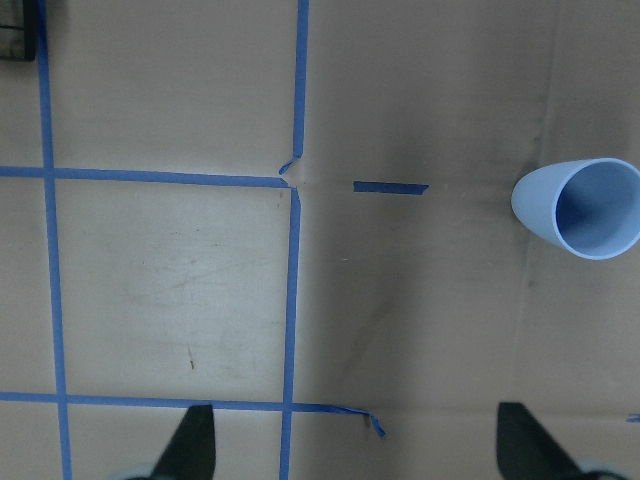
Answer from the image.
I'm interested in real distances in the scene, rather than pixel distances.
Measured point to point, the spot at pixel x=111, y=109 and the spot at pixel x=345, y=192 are 24 centimeters apart.
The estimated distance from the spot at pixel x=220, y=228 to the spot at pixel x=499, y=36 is 32 centimeters.
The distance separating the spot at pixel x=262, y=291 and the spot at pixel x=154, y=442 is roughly 21 centimeters.
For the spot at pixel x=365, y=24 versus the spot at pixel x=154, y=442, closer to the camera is the spot at pixel x=365, y=24.
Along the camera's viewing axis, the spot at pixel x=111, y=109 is 44 centimeters out.
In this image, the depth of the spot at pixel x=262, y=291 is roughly 47 centimeters.
